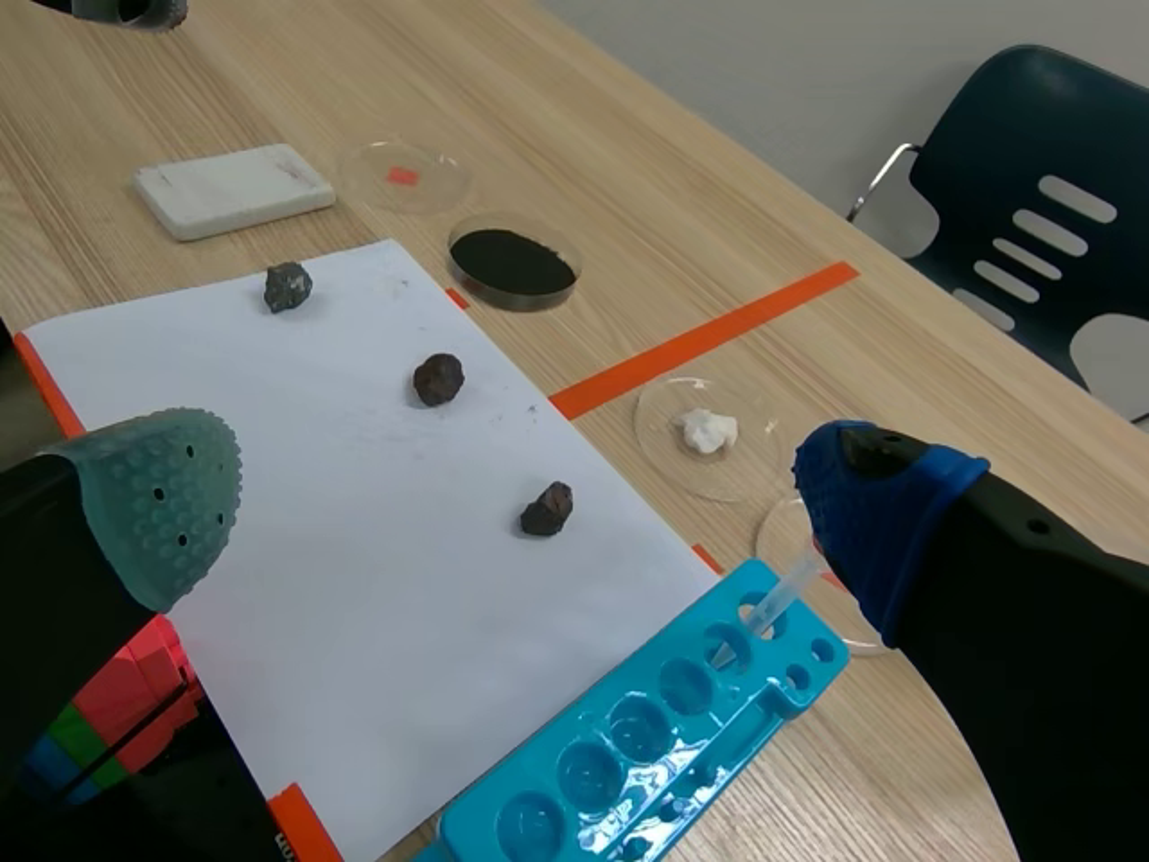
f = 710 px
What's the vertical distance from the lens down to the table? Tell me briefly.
It's 29.1 cm up.
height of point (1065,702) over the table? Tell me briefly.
It's 23.4 cm up.
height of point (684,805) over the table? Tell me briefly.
Its height is 4.5 cm.
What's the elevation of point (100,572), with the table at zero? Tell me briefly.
It's 20.3 cm up.
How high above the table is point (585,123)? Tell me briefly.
Its height is 0.0 cm.
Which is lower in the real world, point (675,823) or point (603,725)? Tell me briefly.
It's point (675,823).
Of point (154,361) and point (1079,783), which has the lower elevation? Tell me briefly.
It's point (154,361).
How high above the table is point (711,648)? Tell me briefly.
It's 6.5 cm up.
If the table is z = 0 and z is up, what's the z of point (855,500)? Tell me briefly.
Its height is 22.1 cm.
